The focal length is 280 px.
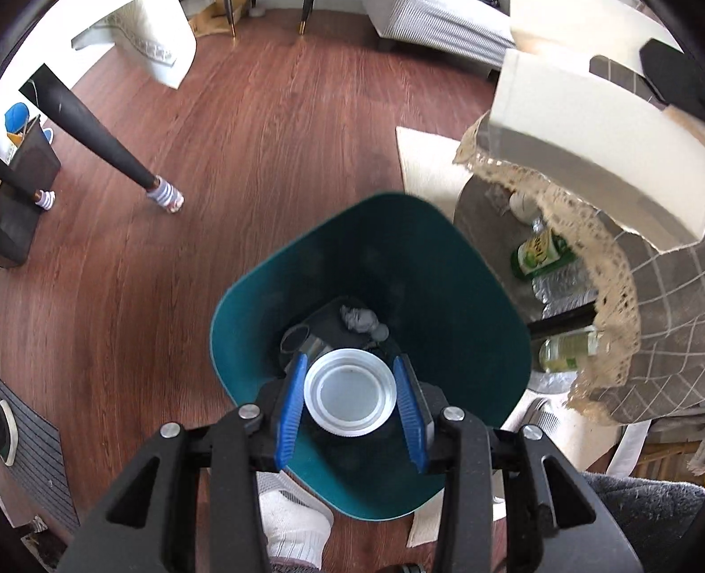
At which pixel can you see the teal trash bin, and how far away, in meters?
(245, 303), 0.210 meters

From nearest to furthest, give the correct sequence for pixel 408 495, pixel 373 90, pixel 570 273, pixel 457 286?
1. pixel 408 495
2. pixel 457 286
3. pixel 570 273
4. pixel 373 90

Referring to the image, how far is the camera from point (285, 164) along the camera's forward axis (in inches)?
21.40

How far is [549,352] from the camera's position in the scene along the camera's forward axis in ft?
1.198

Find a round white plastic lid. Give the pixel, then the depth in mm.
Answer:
(350, 393), 115 mm

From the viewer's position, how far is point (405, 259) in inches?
12.07

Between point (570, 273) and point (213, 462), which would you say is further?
point (570, 273)

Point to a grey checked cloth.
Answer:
(665,317)

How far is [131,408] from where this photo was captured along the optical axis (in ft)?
1.159

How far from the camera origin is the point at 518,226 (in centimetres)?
44.3

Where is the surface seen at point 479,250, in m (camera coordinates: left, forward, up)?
(-0.205, 0.408, 0.058)

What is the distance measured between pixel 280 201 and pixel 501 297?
44.3cm

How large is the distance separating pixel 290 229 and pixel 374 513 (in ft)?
1.534

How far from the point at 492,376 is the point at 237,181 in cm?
56.4

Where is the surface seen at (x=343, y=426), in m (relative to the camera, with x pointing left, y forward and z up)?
(0.004, 0.110, -0.062)

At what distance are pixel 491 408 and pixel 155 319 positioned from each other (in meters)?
0.535

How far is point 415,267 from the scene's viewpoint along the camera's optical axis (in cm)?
30.4

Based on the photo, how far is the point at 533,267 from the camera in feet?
1.199

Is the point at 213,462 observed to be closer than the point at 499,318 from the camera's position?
Yes

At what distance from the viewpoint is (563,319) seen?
10.76 inches
